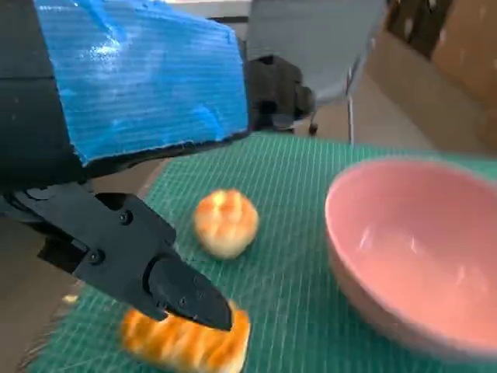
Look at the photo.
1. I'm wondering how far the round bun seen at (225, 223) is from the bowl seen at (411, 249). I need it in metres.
approx 0.208 metres
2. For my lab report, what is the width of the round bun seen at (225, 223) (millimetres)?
Maybe 74 millimetres.
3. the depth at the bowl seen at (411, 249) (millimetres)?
Looks like 336 millimetres.
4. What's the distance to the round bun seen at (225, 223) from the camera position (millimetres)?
Estimated at 330 millimetres.
